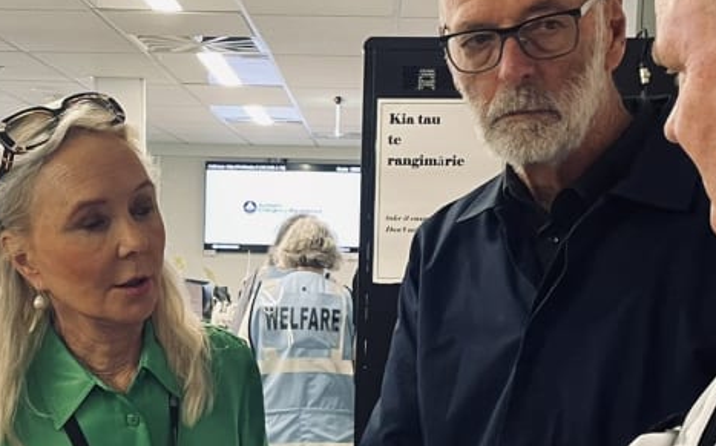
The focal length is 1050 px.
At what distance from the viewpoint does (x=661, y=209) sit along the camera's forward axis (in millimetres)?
1360

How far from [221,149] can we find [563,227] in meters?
12.6

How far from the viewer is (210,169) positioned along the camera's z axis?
1360 centimetres

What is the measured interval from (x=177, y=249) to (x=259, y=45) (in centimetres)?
774

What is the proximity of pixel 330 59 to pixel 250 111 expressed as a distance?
121 inches

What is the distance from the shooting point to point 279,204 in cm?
1348

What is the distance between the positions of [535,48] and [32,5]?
16.2ft

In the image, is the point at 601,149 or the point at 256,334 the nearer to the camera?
the point at 601,149

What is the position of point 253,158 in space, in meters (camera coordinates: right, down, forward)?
(-1.36, -0.82, 13.81)

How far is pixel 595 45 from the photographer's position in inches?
56.7

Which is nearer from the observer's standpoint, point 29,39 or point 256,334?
point 256,334

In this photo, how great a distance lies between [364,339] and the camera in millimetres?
2796

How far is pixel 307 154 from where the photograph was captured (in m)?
13.9

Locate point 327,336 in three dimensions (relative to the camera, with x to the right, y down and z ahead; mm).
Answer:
(-126, 467, 4294)

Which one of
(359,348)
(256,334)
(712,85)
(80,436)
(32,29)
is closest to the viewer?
(712,85)

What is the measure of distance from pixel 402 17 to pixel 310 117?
15.3ft

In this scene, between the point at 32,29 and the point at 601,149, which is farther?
the point at 32,29

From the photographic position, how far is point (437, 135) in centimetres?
291

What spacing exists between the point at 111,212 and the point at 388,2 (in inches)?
171

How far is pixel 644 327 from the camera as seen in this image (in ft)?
4.33

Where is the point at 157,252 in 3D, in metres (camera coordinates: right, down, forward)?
(-0.26, 0.04, 1.38)

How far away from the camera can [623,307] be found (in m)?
1.33

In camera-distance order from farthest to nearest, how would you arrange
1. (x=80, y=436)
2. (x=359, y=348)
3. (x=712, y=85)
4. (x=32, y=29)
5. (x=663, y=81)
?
(x=32, y=29), (x=359, y=348), (x=663, y=81), (x=80, y=436), (x=712, y=85)
